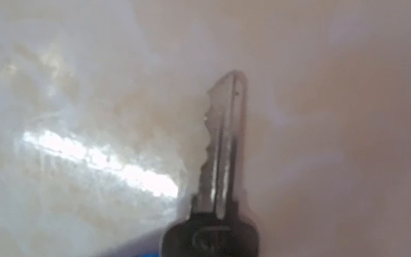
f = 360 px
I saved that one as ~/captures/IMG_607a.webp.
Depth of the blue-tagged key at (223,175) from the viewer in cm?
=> 8.9 cm
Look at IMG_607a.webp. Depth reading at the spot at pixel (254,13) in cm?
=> 7.6 cm
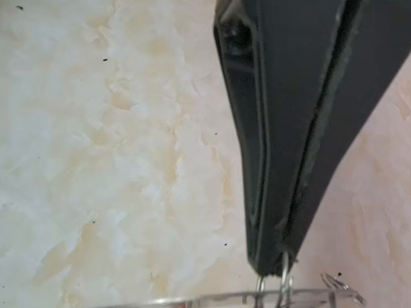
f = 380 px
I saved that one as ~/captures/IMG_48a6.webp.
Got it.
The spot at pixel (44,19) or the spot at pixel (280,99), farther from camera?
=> The spot at pixel (44,19)
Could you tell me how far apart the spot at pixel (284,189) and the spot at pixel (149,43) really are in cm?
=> 35.1 cm
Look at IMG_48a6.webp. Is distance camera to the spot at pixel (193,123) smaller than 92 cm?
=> Yes
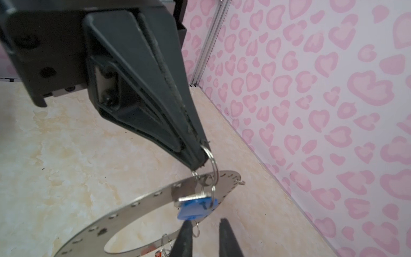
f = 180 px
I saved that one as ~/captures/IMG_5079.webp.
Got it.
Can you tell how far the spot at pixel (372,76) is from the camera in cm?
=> 45.3 cm
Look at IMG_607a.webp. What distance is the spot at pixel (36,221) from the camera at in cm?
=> 10.5 cm
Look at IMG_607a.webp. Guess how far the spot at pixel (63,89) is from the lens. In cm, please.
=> 9.0 cm
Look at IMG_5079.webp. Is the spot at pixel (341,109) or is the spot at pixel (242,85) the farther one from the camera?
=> The spot at pixel (242,85)
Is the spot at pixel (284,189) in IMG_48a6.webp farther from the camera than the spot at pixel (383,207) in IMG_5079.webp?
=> No
